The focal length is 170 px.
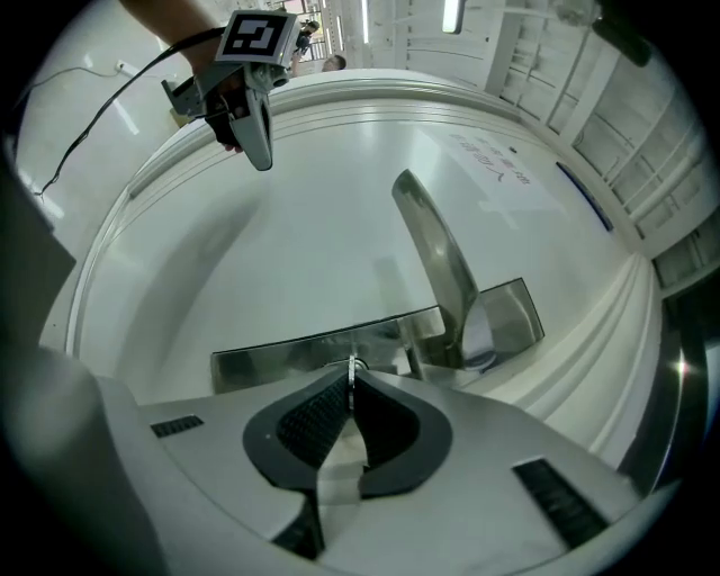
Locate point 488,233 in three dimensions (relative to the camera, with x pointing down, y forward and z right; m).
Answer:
(-0.063, 0.175, 0.160)

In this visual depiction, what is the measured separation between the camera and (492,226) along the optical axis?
0.586ft

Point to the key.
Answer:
(351, 361)

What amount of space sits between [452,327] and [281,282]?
149 mm

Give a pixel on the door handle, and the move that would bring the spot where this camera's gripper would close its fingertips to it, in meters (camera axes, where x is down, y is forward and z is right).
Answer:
(433, 248), offset (-0.074, -0.014, 0.050)

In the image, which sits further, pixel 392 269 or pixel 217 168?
pixel 217 168

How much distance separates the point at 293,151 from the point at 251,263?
9.79 inches

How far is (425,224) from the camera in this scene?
97 millimetres

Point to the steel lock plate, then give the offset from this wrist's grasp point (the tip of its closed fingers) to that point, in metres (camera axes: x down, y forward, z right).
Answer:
[281,353], offset (0.005, 0.022, -0.057)

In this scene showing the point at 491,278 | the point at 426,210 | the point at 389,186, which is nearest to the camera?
the point at 426,210

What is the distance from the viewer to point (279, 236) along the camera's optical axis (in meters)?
0.181

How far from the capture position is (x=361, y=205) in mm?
194

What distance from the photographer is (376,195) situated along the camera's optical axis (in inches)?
7.88

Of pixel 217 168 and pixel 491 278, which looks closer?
pixel 491 278

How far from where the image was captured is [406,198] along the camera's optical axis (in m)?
0.109

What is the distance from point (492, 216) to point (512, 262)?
7.1cm

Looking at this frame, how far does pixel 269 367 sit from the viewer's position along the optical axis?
0.407 feet

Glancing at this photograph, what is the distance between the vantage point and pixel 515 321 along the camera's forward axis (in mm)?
129

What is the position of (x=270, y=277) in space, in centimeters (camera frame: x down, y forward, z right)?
(-0.8, 16.1, -9.0)

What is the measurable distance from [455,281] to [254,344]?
0.541ft
